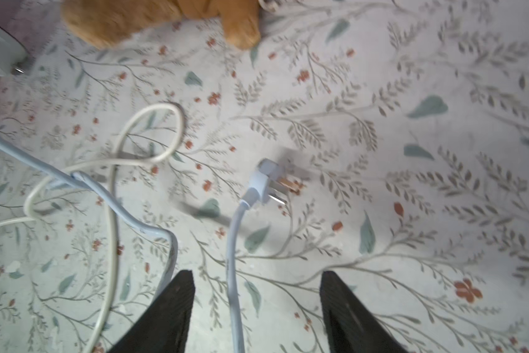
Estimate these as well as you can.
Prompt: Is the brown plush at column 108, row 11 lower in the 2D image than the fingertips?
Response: No.

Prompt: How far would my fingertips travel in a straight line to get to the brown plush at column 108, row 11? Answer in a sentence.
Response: The distance separating the brown plush from the fingertips is 286 millimetres.

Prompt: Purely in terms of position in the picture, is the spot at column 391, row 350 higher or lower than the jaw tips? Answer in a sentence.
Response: The spot at column 391, row 350 is lower in the picture.

